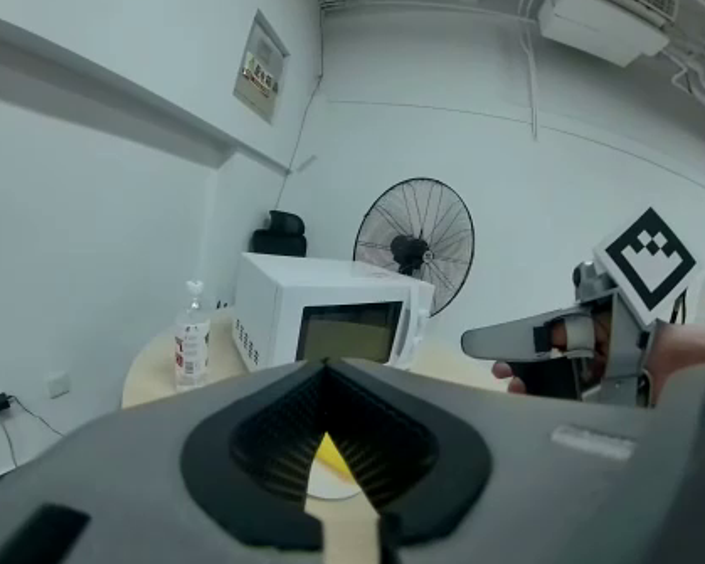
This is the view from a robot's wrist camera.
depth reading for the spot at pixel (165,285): 1.1 meters.
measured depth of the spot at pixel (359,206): 1.8 meters.
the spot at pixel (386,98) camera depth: 1.6 meters.
